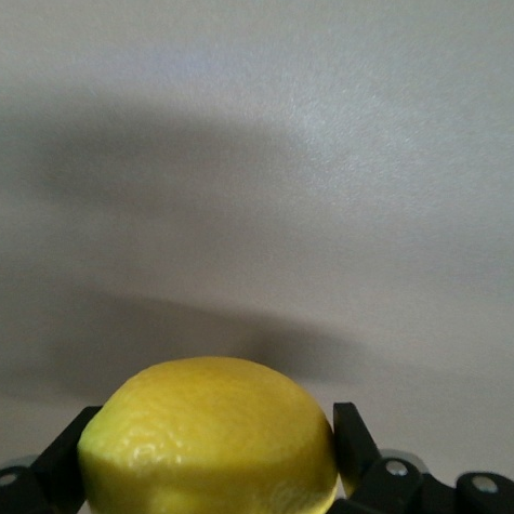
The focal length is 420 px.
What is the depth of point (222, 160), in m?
0.17
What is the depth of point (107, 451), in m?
0.12
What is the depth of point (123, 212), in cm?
17.1
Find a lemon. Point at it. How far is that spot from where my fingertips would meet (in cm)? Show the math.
Where the fingertips would meet: pixel (220, 412), depth ≈ 16.4 cm
Lemon: pixel (200, 437), depth ≈ 11.3 cm
Forward = object depth − fingertip depth = 11.3 − 16.4 = -5.1 cm
Right of the fingertips ≈ -0.2 cm
Down from the fingertips ≈ -1.2 cm
Straight-line distance = √(forward² + right² + down²) = √((-5.1)² + (-0.2)² + (-1.2)²) = 5.2 cm
